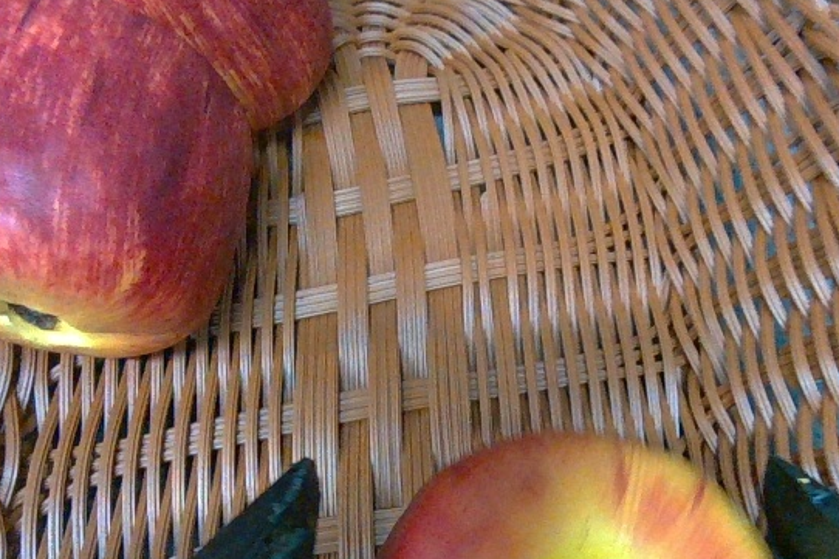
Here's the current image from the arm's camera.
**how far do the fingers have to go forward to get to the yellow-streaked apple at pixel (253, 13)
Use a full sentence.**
Only counting the approach direction, the yellow-streaked apple at pixel (253, 13) is forward of the fingertip plane by 0.080 m.

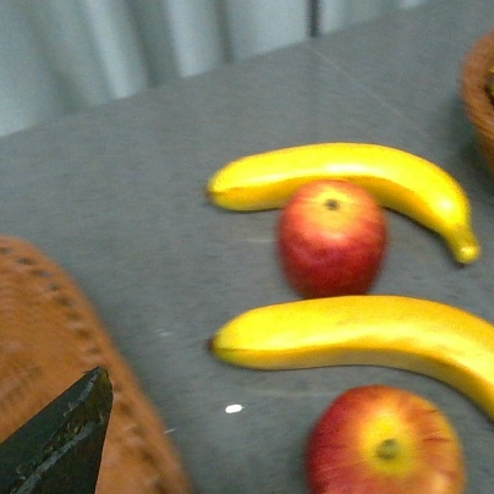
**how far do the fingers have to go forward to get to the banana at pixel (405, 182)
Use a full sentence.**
Only counting the approach direction, the banana at pixel (405, 182) is forward of the fingertip plane by 0.236 m.

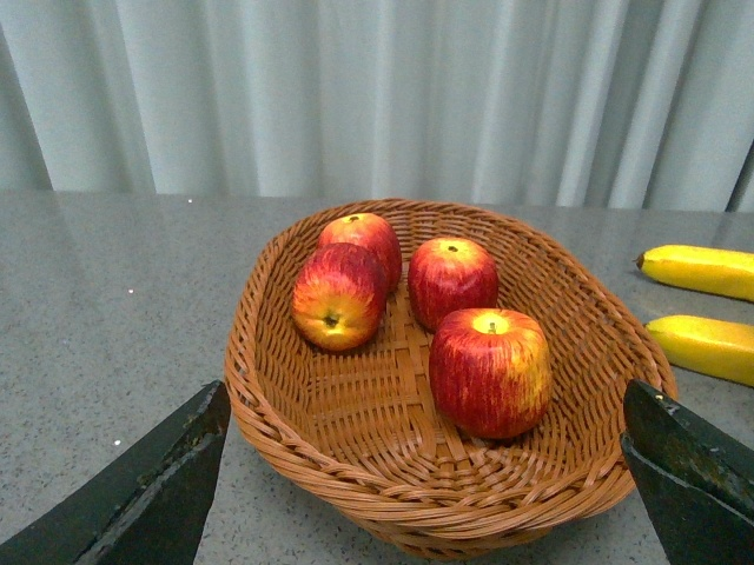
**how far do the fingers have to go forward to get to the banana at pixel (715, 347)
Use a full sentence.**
Only counting the approach direction, the banana at pixel (715, 347) is forward of the fingertip plane by 0.189 m.

